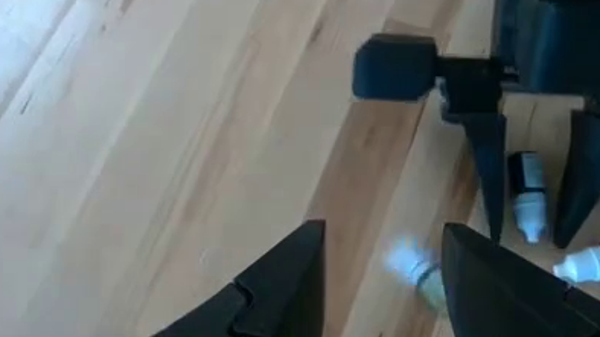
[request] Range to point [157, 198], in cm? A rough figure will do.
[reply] 31 centimeters
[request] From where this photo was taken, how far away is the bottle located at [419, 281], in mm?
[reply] 265 millimeters
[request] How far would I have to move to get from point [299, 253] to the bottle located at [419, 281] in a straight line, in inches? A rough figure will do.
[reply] 8 inches
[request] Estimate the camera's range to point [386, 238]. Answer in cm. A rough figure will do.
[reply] 28 centimeters
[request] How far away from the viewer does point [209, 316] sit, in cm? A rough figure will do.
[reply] 7 centimeters
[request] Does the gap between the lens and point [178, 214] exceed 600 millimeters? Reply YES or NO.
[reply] NO
